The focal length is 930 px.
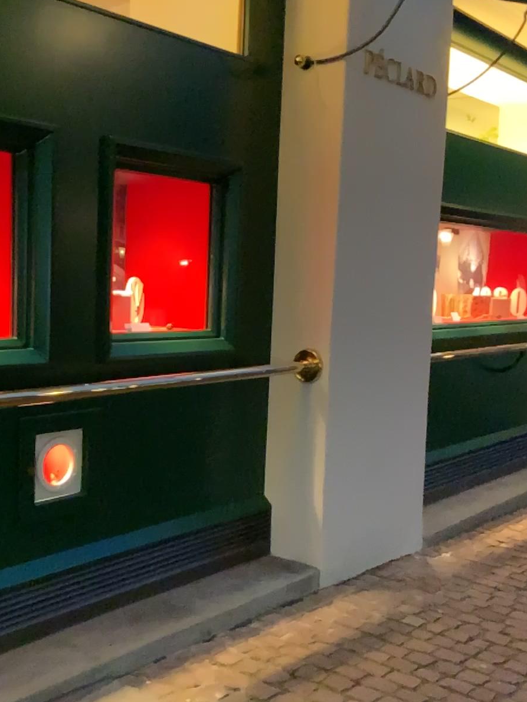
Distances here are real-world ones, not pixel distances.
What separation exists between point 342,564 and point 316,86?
6.92 ft

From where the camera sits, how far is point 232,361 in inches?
157

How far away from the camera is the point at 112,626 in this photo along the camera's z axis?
328 cm

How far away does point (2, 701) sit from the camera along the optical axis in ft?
8.84

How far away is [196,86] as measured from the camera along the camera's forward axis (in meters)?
3.67

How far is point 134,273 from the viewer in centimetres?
409

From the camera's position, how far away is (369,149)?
4.28 meters

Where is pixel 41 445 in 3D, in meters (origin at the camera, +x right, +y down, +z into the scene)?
(-0.76, 0.32, 3.14)

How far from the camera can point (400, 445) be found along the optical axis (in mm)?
4709

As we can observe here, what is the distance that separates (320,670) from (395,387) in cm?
176

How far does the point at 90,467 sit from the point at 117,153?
1.14 meters

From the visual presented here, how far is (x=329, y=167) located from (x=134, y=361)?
1.20 m

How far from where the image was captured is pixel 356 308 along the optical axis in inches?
166

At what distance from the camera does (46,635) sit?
123 inches

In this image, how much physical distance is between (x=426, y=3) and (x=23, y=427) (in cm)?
287

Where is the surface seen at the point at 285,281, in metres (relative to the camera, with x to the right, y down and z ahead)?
(0.10, -0.31, 4.18)

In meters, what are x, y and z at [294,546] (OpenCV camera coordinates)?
(0.14, 0.89, 4.19)
